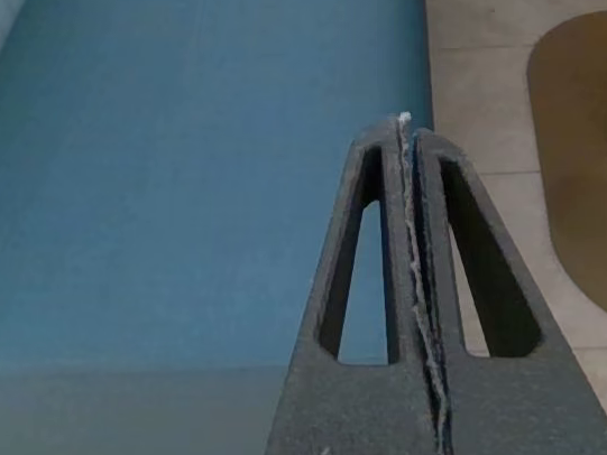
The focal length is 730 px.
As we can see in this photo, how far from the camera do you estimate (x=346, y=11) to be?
2.713ft

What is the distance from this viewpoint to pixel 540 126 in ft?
4.036

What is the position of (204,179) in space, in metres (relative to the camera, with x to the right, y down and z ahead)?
(-0.095, -0.048, 0.708)

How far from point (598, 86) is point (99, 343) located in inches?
39.57

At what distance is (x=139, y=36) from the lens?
33.82 inches

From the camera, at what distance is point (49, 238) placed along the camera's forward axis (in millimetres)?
695

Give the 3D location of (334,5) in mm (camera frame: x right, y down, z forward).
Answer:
(36, -262, 838)

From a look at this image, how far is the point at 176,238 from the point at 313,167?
0.472 ft

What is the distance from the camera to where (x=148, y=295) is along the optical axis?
0.640 m

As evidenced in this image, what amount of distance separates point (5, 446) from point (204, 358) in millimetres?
325

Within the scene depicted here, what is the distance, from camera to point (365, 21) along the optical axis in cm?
81.2

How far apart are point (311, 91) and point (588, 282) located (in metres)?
0.551

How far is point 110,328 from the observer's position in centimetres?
62.7

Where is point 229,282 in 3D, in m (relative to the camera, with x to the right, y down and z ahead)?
(-0.064, 0.046, 0.636)

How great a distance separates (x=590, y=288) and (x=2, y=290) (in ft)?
2.571

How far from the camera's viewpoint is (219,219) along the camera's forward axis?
0.676m

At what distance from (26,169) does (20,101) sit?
11.3cm

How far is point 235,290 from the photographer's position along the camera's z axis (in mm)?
631
